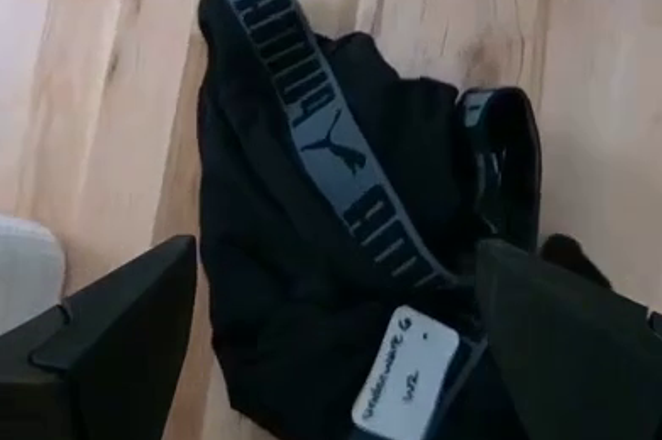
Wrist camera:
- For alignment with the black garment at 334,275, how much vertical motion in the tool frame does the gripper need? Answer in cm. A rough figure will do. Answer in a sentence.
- Seen from the wrist camera, the black garment at 334,275 sits off the gripper axis vertically, at 6 centimeters down.
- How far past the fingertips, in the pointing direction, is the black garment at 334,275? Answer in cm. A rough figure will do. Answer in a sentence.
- Along the gripper's pointing direction, the black garment at 334,275 lies ahead of the fingertips by 11 centimeters.
